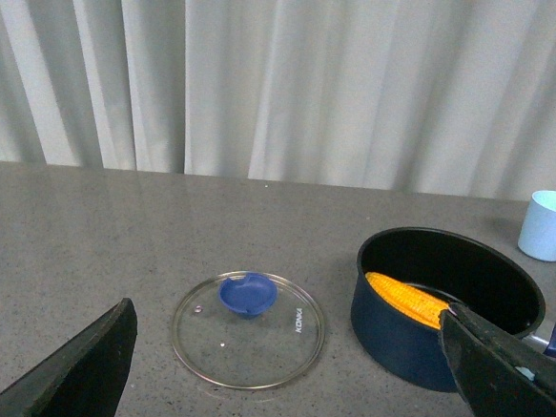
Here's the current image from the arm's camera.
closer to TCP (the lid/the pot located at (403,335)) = the pot
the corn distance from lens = 36 centimetres
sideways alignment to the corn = right 14 centimetres
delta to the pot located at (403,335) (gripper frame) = right 13 centimetres, down 18 centimetres, forward 17 centimetres
